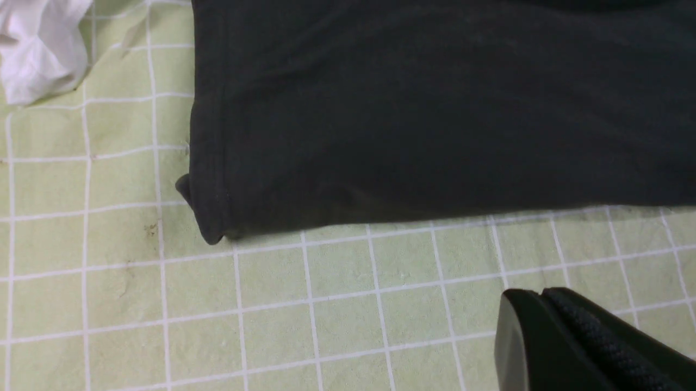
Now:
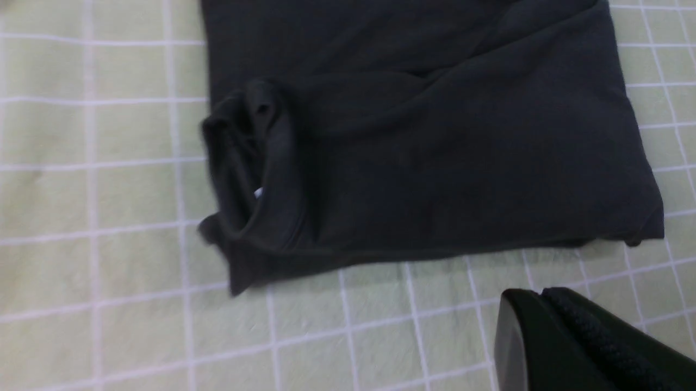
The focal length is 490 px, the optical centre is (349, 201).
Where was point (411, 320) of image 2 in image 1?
[499, 279]
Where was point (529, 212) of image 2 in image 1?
[611, 177]
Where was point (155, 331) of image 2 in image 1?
[279, 277]
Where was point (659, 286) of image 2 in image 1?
out of view
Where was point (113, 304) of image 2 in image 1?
[247, 254]
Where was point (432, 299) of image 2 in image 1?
[517, 261]
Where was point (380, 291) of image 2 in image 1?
[468, 252]
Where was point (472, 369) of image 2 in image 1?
hidden
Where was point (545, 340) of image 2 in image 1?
on the gripper
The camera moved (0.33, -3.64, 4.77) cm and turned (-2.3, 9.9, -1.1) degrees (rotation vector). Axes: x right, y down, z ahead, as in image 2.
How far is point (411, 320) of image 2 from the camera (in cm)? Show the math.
Match in image 1: (499, 279)
Lens distortion: small
Without the rotation = (499, 279) rotated by (2.3, -9.9, 1.1) degrees = (408, 258)
Parallax in y = 258 - 320 = -62 px
Pixels from centre = 258 - 201 = 57 px
Depth = (focal length · move down - pixels from centre · move ahead) / parallax = (490 · (-3.64) - 57 · 4.77) / (-62) = (-1783.6 - 271.89) / (-62) = -2055.49 / (-62) = 33.2 cm
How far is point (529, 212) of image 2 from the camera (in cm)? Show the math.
Match in image 1: (611, 177)
Lens distortion: small
Without the rotation = (611, 177) rotated by (2.3, -9.9, 1.1) degrees = (511, 164)
Parallax in y = 164 - 212 = -48 px
Pixels from centre = 164 - 201 = -37 px
Depth = (focal length · move down - pixels from centre · move ahead) / parallax = (490 · (-3.64) - (-37) · 4.77) / (-48) = (-1783.6 - (-176.49)) / (-48) = -1607.11 / (-48) = 33.5 cm
